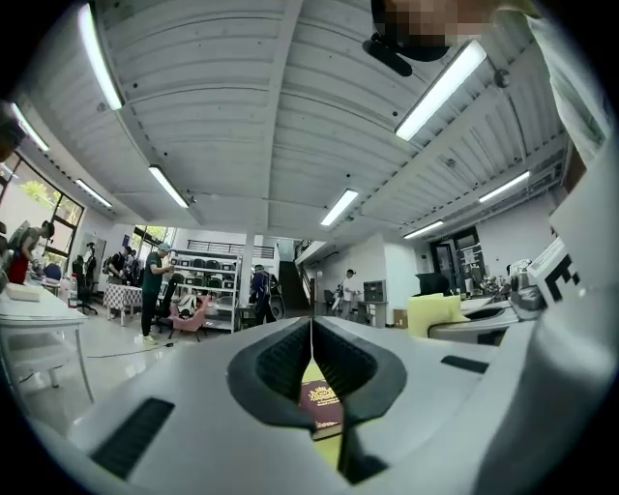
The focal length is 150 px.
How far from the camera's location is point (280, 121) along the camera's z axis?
4.440ft

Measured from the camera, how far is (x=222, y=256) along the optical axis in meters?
3.223

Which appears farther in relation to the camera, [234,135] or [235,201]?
[235,201]

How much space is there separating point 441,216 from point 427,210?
435mm

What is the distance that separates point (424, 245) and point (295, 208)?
473.8 centimetres

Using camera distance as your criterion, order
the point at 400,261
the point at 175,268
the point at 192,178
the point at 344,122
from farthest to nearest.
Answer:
the point at 400,261
the point at 175,268
the point at 192,178
the point at 344,122

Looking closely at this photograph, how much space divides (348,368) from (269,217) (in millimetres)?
3785

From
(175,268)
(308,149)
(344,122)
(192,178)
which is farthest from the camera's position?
(175,268)

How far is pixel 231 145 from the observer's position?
1.598m

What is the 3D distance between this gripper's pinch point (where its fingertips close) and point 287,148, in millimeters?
2154

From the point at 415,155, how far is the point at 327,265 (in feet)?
18.430

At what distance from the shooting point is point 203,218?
343.0 centimetres

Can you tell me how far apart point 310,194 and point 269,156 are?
1226mm

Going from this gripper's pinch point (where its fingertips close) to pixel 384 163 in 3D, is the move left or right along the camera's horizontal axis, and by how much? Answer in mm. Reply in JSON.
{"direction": "right", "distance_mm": 1138}

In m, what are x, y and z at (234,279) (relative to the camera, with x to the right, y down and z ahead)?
(-1.635, 0.724, 2.956)

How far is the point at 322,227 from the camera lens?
4.233 metres

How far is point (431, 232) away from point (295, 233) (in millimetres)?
4544

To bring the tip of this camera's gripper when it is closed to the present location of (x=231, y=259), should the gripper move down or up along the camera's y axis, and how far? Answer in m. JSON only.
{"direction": "down", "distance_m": 0.261}

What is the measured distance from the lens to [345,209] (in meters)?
3.219

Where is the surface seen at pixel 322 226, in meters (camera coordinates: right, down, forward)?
(0.387, -0.586, 4.149)

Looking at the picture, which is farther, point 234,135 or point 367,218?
point 367,218

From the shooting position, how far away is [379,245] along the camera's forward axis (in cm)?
409.2

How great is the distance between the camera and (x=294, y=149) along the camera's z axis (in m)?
1.753

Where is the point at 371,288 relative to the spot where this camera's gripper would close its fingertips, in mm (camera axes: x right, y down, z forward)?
(1861, 1189, 3946)

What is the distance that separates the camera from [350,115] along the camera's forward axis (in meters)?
1.263

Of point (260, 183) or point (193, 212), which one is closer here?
point (260, 183)

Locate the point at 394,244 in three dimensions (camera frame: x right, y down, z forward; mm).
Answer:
(2594, -89, 4081)
